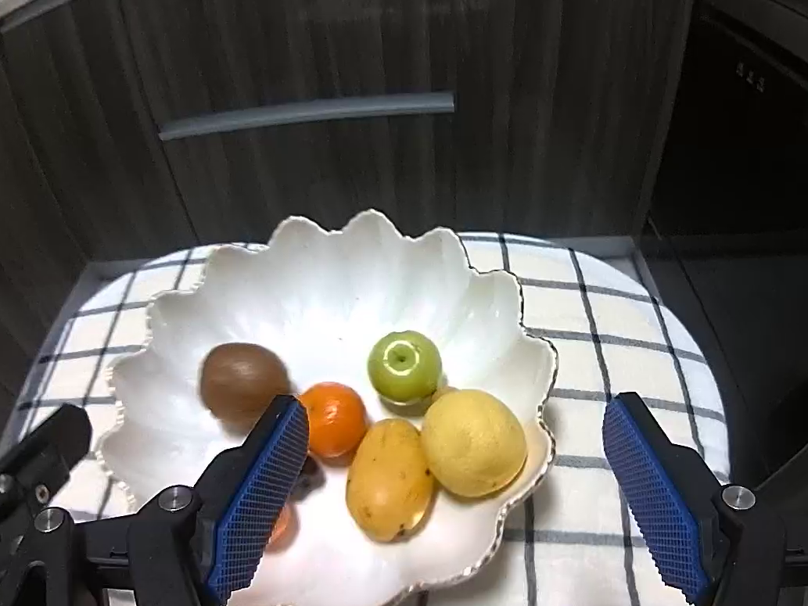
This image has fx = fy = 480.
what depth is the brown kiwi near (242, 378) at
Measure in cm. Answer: 25.7
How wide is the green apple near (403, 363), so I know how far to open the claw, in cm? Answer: 4.6
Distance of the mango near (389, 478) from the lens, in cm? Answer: 24.2
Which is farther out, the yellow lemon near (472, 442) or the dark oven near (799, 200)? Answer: dark oven
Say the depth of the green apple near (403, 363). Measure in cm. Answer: 29.0
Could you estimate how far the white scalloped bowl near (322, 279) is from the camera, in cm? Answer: 36.4
